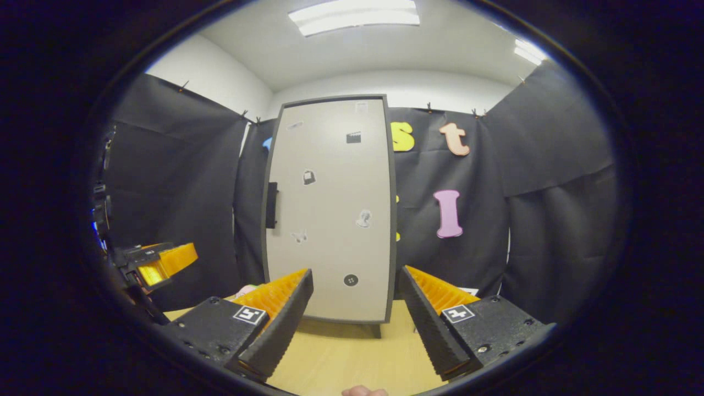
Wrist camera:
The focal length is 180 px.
is point (318,114) behind point (229,165) depth-wise
Write 1 for yes and 0 for no.

0

Give the depth of point (298,295) relative to the camera. (Unit: inches)

Estimated at 4.3 inches.

What's the distance from my viewpoint to point (258,180), in inches?

Roughly 44.6 inches.

What's the depth of point (384,257) in this frame, in inches?

It's about 16.8 inches away.

Depth reading at point (449,203), in inches?

Estimated at 35.9 inches.

Can you tell if point (442,202) is more than 20 inches away from the camera? Write 1 for yes and 0 for no.

1

What's the distance between point (442,202) and point (318,114), in inches?

Estimated: 32.2 inches.

